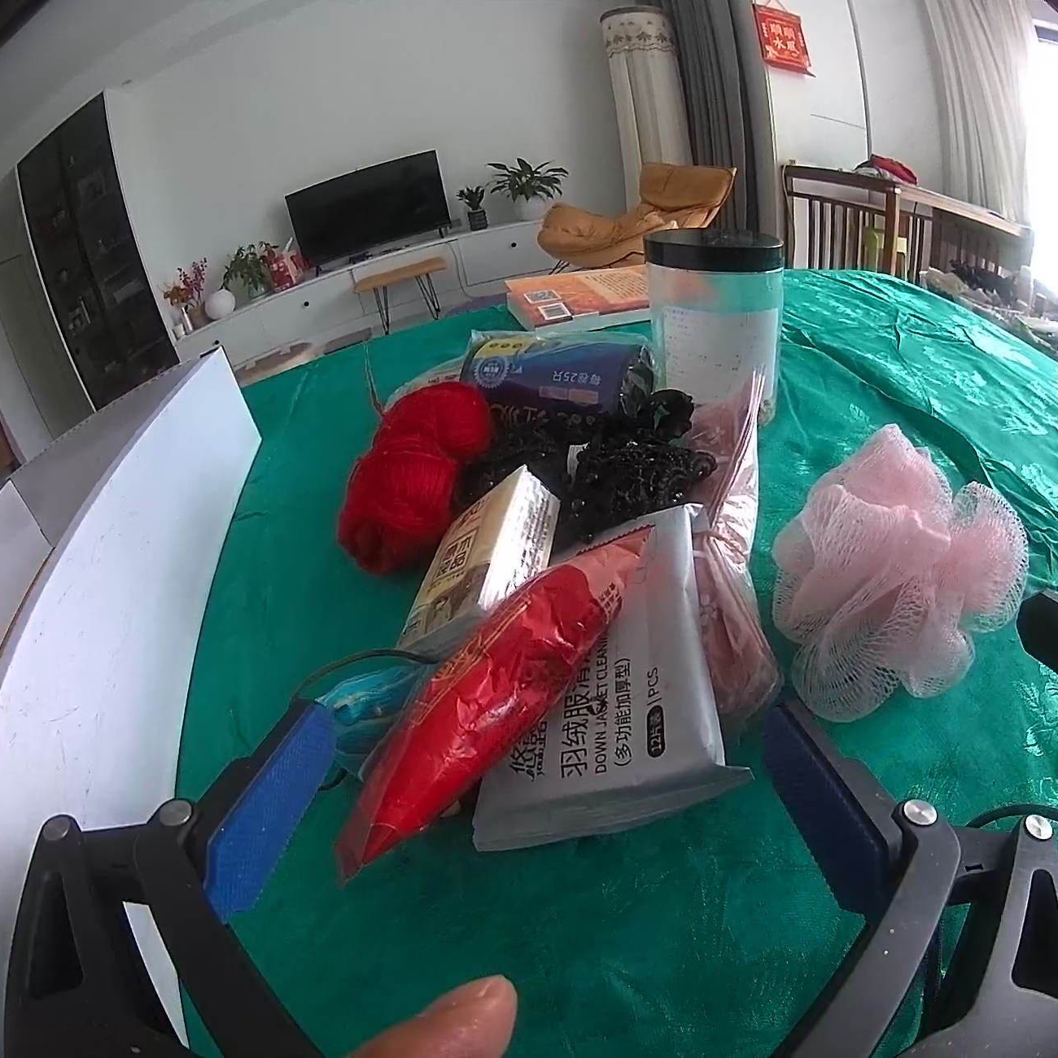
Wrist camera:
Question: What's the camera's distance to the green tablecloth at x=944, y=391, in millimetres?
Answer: 309 millimetres

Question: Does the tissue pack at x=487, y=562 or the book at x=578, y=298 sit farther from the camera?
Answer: the book

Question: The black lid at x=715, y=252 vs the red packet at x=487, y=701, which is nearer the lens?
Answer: the red packet

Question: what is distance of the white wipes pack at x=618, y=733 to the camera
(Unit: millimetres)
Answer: 134 millimetres

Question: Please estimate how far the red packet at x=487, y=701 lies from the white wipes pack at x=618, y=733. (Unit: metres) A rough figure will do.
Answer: 0.04 metres

